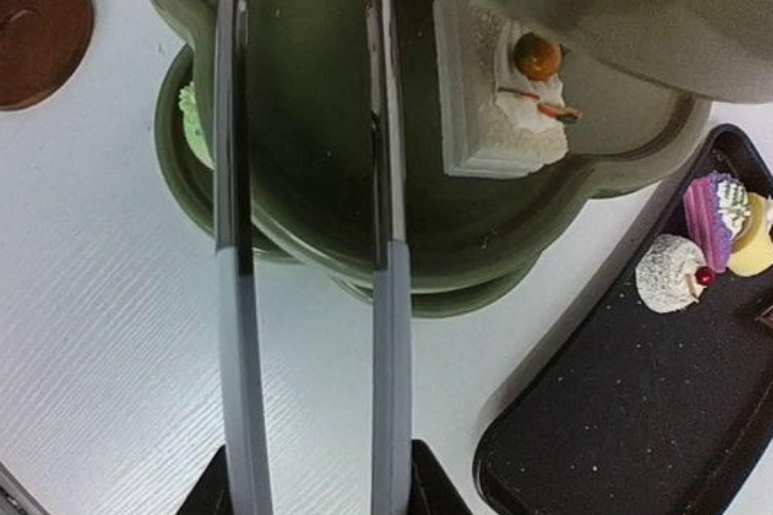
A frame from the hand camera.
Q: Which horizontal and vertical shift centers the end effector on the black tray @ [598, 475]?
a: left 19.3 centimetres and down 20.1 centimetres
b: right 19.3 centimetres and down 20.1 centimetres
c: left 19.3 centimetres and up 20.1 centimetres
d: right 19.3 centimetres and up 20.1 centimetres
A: b
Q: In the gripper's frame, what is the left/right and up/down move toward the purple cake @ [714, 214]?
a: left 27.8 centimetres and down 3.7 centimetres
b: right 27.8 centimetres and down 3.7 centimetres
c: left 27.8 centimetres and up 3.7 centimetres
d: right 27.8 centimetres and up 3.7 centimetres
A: b
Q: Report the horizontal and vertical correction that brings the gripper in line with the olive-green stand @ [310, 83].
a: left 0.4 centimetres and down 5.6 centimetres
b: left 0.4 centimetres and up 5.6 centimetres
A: b
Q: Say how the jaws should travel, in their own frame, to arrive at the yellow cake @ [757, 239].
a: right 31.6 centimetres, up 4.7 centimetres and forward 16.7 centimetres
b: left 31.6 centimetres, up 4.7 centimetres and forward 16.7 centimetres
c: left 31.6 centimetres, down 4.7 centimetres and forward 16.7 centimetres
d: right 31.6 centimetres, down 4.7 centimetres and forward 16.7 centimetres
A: d
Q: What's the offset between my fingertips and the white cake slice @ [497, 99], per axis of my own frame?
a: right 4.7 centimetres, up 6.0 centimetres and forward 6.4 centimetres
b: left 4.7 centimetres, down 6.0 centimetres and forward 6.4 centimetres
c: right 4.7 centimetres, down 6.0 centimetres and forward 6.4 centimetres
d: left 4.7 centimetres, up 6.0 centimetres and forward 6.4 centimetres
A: a
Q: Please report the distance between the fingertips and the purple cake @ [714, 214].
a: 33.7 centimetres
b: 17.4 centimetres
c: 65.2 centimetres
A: a
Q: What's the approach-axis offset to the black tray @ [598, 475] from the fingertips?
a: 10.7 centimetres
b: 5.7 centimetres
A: a
